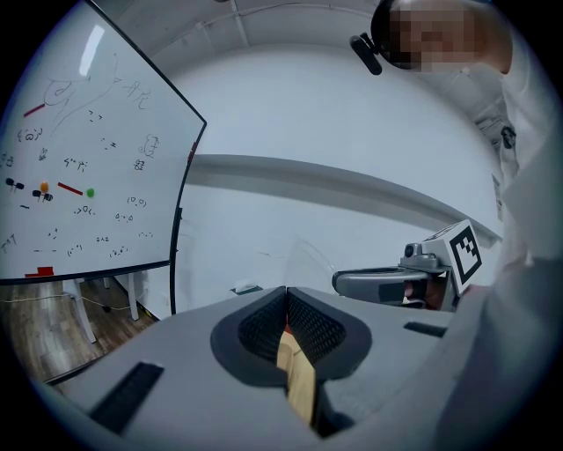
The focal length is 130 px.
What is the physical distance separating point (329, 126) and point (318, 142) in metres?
0.13

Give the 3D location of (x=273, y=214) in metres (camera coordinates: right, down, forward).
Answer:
(-0.051, -0.052, 0.733)

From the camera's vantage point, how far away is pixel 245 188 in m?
0.76

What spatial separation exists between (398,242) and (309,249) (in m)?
0.55

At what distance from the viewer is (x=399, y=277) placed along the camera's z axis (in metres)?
0.10

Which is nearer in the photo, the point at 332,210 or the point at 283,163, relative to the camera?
the point at 283,163

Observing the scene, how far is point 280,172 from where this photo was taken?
742 millimetres

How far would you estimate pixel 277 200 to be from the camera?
73.5 centimetres

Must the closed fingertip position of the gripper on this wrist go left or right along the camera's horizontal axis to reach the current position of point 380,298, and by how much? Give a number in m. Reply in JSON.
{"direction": "right", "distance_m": 0.093}

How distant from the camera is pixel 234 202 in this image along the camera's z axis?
0.77 m

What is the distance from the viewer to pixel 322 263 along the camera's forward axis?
2.242 feet

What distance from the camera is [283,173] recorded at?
740mm

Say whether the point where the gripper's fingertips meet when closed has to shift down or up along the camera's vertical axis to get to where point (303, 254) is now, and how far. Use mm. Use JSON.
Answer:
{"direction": "down", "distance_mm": 111}

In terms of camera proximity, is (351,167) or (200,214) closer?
(351,167)

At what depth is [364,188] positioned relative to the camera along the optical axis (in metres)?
0.68

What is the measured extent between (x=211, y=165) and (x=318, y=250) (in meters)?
0.87

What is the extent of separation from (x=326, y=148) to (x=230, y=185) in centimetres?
59.0

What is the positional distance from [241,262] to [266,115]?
0.85 m

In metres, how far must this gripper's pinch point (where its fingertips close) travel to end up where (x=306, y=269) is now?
0.62

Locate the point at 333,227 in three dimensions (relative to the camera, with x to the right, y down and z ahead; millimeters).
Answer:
(279, 21, 690)

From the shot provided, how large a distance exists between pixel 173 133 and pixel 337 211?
94.9 centimetres

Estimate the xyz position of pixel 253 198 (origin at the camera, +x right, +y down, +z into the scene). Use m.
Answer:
(-0.165, -0.146, 0.752)

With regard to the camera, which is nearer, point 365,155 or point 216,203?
point 365,155

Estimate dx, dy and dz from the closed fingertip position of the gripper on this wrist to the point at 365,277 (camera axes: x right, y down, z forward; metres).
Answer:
(0.078, 0.003, 0.008)

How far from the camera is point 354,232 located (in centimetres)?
67.4
